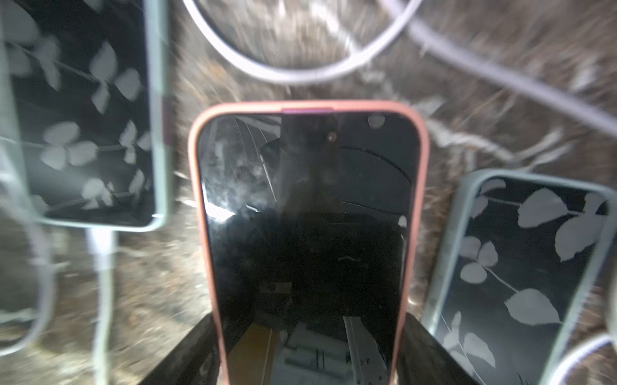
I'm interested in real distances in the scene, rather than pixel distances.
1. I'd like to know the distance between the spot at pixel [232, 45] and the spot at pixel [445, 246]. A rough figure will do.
It comes to 14 centimeters.
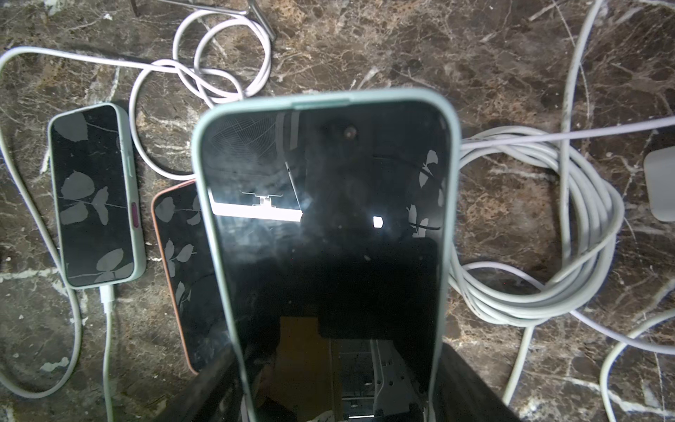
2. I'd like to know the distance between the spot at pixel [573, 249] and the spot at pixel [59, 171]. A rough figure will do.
It comes to 44 centimeters.
